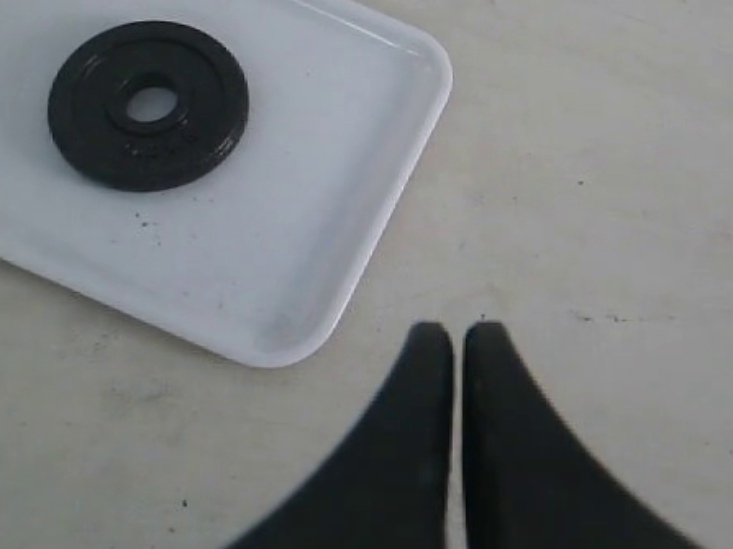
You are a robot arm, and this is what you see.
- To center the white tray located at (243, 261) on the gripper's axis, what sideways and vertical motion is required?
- Left: 4.1 inches, then down: 4.0 inches.
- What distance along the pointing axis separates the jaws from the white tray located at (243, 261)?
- Around 9.4 inches.
